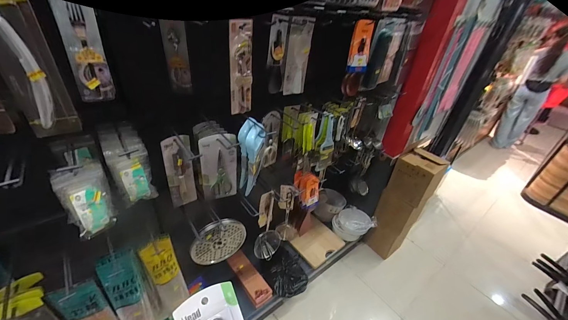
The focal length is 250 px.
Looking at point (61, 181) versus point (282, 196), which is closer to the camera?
point (61, 181)

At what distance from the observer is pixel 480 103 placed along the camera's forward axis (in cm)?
178.6

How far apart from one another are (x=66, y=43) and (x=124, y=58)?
30.9cm

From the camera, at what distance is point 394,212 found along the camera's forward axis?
154.5cm

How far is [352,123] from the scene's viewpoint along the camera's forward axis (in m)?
1.21

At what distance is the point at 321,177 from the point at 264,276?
63.5cm

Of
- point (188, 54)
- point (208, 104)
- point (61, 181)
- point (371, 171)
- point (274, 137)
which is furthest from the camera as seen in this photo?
point (371, 171)

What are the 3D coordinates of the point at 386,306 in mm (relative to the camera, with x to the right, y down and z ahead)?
(619, 888, 1497)

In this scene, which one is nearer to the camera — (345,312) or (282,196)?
(282,196)

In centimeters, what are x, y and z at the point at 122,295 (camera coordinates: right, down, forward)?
(-50.7, 42.3, 77.3)

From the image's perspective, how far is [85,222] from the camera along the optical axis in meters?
0.54

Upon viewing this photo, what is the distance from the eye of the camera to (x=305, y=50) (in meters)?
0.85

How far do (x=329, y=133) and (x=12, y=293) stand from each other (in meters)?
1.05

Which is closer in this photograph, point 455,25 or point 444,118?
point 455,25

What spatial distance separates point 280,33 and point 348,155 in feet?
2.92

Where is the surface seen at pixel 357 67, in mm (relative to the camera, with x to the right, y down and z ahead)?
(273, -342, 914)

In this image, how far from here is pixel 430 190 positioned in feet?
4.47

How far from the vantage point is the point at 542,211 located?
1.97 meters

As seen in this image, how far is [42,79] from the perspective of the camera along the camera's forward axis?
412 millimetres

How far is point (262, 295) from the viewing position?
1.29 metres

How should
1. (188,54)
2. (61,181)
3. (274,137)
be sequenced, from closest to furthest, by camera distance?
(61,181), (188,54), (274,137)

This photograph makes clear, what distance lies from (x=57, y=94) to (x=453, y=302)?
6.639ft

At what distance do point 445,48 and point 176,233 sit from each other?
1.57m
